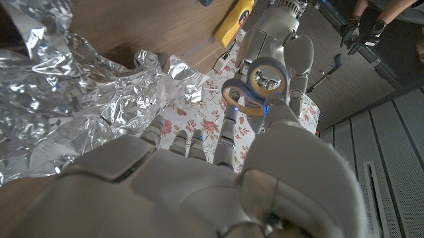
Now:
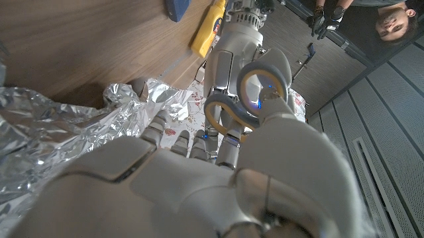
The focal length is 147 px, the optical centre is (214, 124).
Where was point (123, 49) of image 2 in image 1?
[155, 22]
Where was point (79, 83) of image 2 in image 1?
[116, 44]
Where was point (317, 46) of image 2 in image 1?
[345, 58]
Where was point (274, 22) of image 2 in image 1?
[303, 25]
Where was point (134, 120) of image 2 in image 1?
[153, 89]
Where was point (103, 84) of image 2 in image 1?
[133, 50]
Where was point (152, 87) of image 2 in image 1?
[173, 64]
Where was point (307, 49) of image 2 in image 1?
[334, 60]
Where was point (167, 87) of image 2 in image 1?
[187, 67]
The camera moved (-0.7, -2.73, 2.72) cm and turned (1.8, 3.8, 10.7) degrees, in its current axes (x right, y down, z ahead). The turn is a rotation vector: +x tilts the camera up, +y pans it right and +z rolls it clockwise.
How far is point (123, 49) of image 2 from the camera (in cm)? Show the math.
Match in image 1: (155, 22)
Lens distortion: small, but non-square pixels can throw off triangulation
Depth by eye ≈ 24.1 cm
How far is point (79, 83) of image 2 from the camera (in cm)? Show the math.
Match in image 1: (116, 44)
Lens distortion: small, but non-square pixels can throw off triangulation
Depth by eye ≈ 19.9 cm
